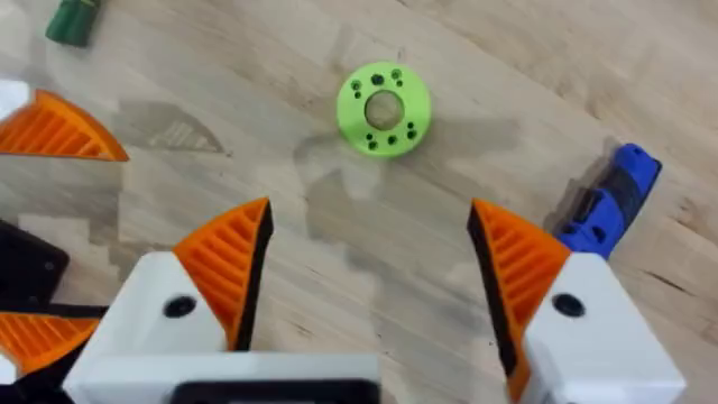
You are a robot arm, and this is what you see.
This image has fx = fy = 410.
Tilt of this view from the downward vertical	9 degrees
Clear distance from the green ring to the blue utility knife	163 mm
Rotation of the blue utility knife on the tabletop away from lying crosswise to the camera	58 degrees
